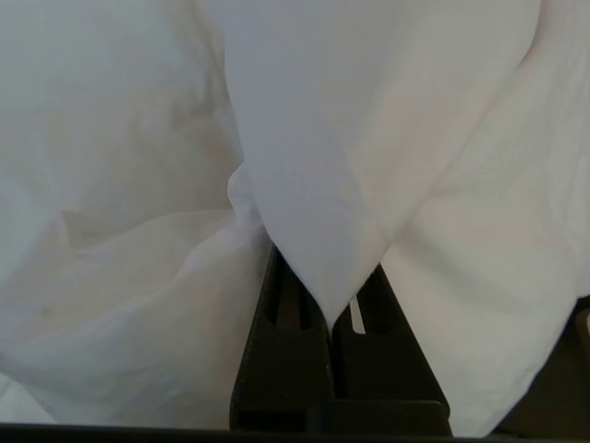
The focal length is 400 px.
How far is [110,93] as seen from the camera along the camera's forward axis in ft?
1.073

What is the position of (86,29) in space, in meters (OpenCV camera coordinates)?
(-0.175, -0.161, 0.328)

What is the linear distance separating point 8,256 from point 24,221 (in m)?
0.027

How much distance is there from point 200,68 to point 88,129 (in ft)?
0.381

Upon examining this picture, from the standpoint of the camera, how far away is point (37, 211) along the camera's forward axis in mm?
287

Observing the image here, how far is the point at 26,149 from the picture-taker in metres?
0.291

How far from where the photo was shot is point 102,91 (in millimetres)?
325

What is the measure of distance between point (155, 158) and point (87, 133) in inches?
2.18

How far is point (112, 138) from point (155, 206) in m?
0.065

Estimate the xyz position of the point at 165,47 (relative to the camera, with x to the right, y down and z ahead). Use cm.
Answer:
(-11.8, -15.7, 35.7)

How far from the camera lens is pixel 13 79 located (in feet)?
0.970

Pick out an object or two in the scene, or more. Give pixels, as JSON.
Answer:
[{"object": "white duvet", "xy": [329, 185]}]

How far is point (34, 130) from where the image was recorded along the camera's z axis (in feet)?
0.970

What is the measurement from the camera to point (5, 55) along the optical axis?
0.296 metres

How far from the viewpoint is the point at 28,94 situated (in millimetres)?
298
